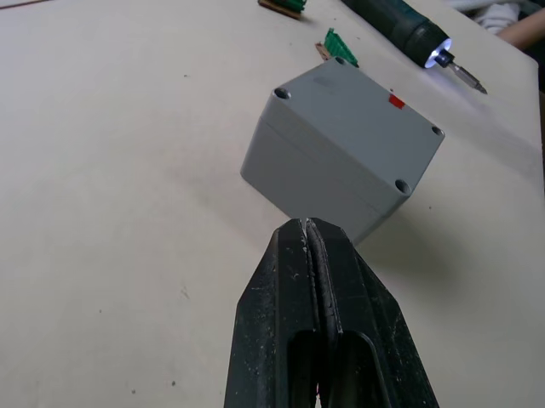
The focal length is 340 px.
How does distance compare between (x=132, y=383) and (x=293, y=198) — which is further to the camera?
(x=293, y=198)

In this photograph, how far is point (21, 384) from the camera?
109 mm

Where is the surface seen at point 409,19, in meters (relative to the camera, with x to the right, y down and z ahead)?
(0.144, -0.196, 0.352)

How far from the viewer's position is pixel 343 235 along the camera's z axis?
80mm

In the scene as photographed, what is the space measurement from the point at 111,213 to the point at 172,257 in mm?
35

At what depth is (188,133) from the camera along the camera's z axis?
0.635 ft

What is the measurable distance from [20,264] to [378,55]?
34.8 cm

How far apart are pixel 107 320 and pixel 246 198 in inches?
3.43

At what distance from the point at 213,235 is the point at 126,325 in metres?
0.053

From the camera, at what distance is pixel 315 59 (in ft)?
0.970

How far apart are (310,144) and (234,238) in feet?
0.191

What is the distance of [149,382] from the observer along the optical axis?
0.395 ft

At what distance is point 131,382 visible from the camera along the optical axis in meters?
0.119

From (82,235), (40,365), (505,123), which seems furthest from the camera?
(505,123)

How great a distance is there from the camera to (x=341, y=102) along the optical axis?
166 millimetres

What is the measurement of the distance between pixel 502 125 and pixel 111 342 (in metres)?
0.402

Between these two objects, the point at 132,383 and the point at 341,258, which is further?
the point at 132,383

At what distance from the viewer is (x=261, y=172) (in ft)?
0.583

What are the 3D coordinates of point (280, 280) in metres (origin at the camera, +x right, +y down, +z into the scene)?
(0.001, 0.015, 0.067)

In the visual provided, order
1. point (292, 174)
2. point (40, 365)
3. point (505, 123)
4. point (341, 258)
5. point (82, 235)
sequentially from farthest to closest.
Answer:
point (505, 123) → point (292, 174) → point (82, 235) → point (40, 365) → point (341, 258)

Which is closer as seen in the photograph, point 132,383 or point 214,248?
point 132,383

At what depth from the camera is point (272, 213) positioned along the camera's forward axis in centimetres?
18.2

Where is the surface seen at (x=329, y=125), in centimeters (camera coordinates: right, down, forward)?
(2.6, -3.5, 15.1)
